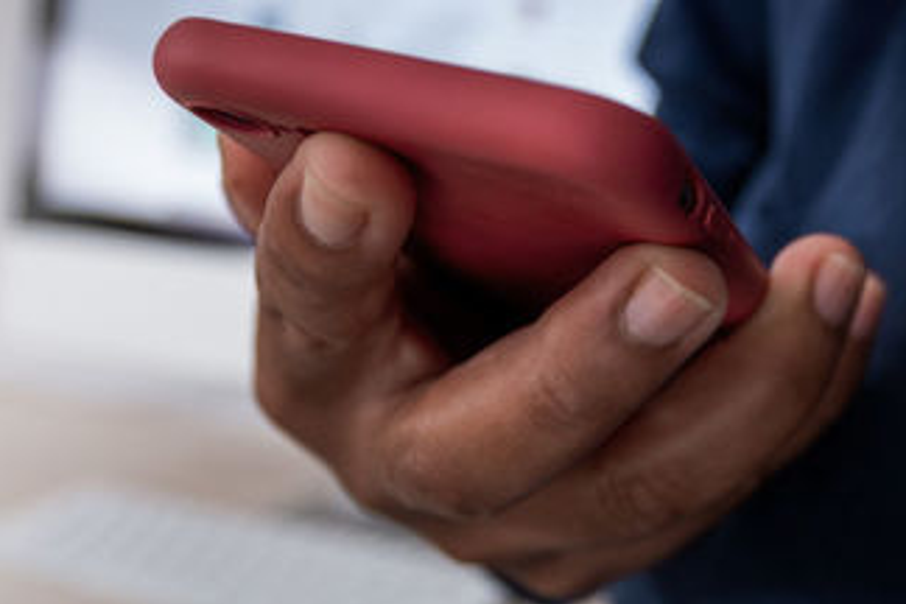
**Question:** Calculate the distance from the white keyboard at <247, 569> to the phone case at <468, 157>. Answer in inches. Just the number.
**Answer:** 22.4

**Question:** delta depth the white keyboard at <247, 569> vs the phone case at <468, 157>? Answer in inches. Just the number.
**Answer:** 21.7

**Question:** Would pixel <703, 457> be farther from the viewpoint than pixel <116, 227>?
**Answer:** no

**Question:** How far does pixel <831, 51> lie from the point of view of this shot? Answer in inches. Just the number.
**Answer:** 22.8

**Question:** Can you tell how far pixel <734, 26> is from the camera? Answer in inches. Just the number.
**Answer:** 25.7

